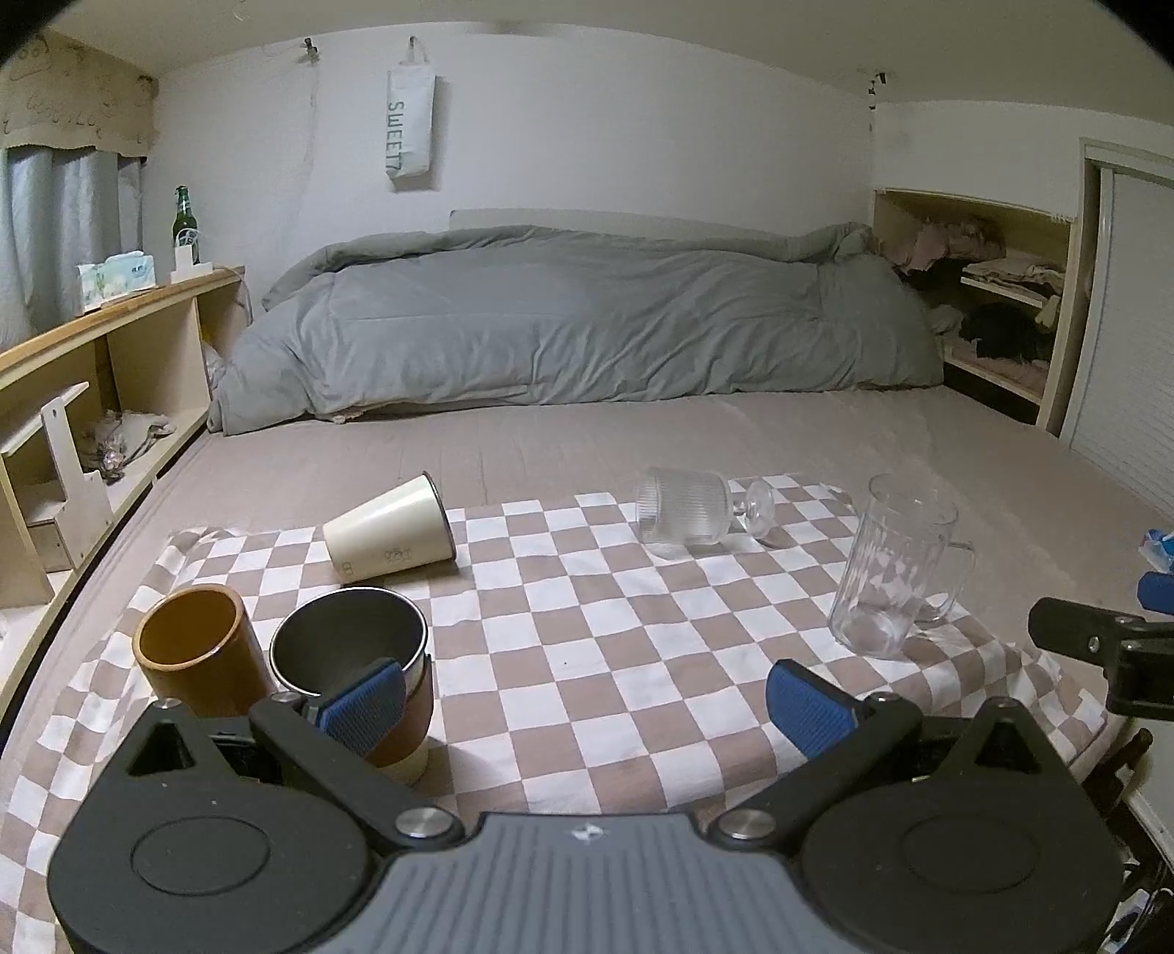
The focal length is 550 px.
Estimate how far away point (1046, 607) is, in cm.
14.7
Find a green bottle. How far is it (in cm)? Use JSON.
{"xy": [183, 220], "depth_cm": 95.1}
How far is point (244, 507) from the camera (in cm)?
69.0
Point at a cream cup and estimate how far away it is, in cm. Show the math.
Pixel: (389, 532)
Edge pixels: (375, 497), (400, 572)
Size in pixels = √((400 − 375)² + (572 − 497)²) = 79 px
Physical size ≈ 6.9 cm
Distance = focal length × physical size ÷ size in pixels = 550 × 6.9 ÷ 79 = 48.0 cm
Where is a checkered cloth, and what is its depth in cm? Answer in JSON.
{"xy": [587, 646], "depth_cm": 41.1}
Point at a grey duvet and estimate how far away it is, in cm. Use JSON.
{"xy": [571, 322], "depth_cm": 111.7}
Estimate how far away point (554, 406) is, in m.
1.114
